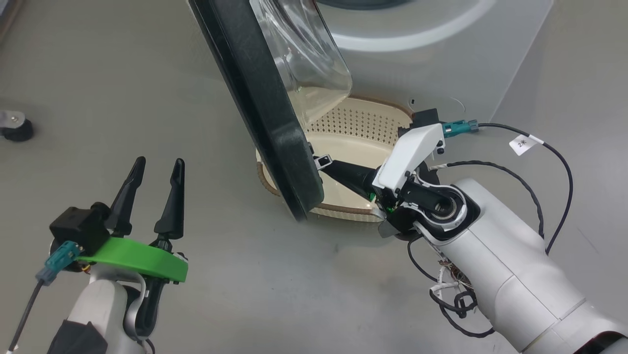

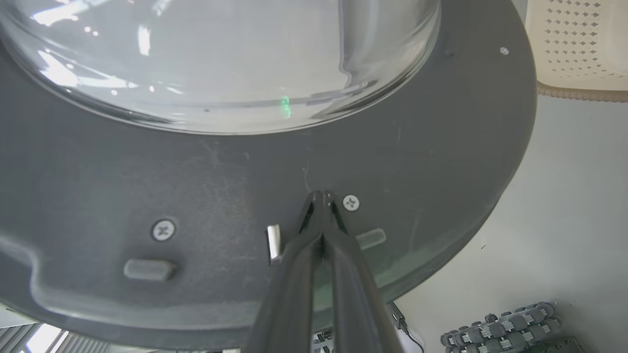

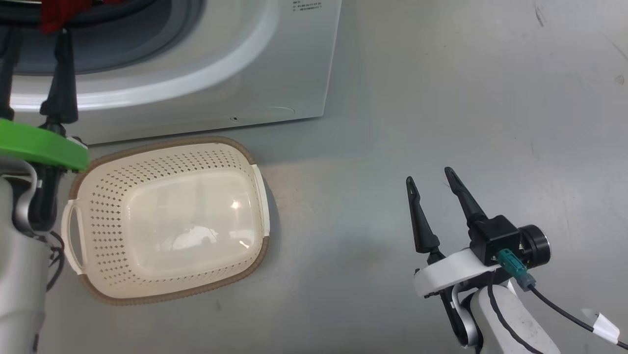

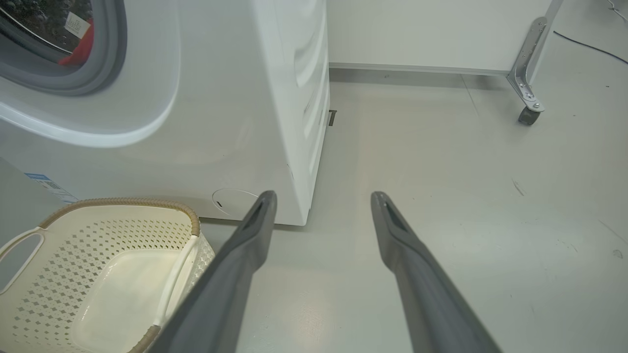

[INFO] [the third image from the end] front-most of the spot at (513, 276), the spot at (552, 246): spot at (552, 246)
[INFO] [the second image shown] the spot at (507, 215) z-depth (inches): 17.6
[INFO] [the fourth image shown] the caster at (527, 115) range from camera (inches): 24.5
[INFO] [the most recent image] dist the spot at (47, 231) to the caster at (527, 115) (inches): 41.5
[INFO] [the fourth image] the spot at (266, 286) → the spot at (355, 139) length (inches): 16.3
